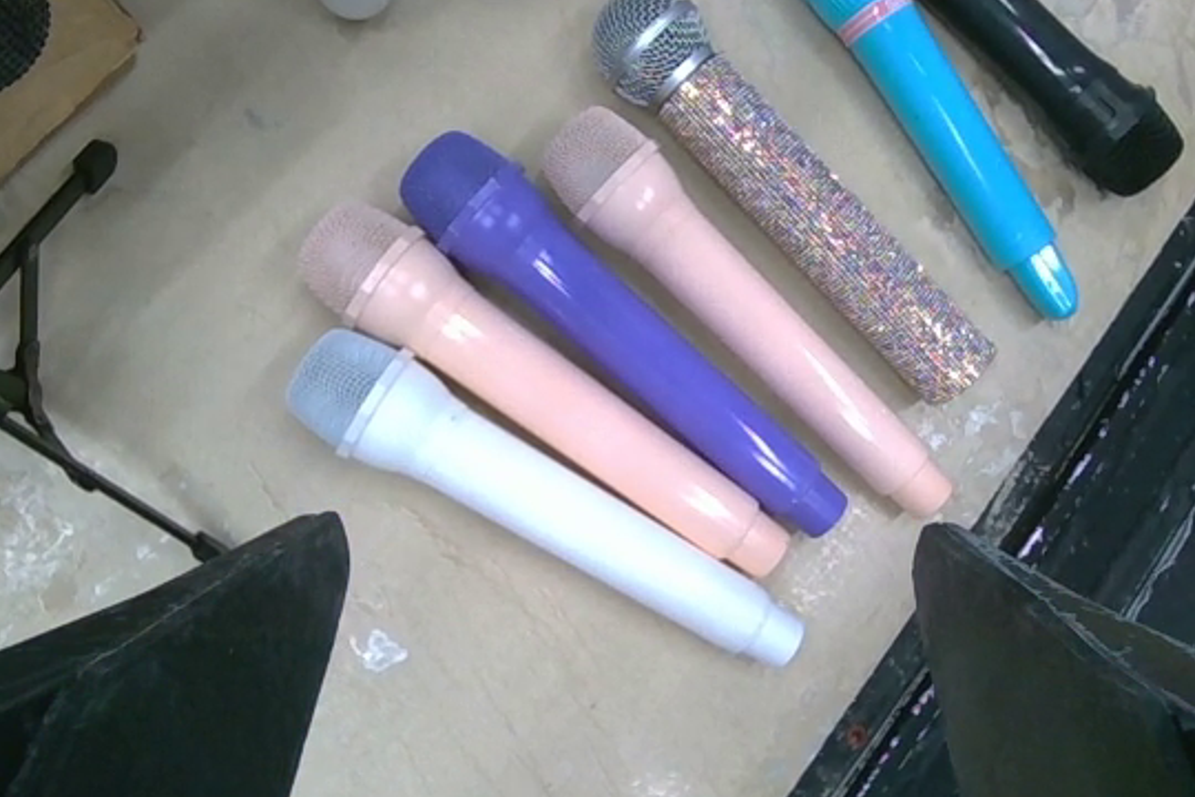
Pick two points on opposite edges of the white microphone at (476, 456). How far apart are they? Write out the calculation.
True size ≈ 22.8 cm
Edges: (300, 368), (798, 618)
Size in the image = √((798 − 300)² + (618 − 368)²) = 557 px
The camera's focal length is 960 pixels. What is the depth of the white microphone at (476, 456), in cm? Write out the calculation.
Depth = focal length × true size / size in the image = 960 × 22.8 / 557 = 39.3 cm
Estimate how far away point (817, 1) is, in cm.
44.9
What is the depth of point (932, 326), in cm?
42.1
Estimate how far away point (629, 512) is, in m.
0.392
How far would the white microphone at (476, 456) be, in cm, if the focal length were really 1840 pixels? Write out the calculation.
Depth = focal length × true size / size in the image = 1840 × 22.8 / 557 = 75.3 cm
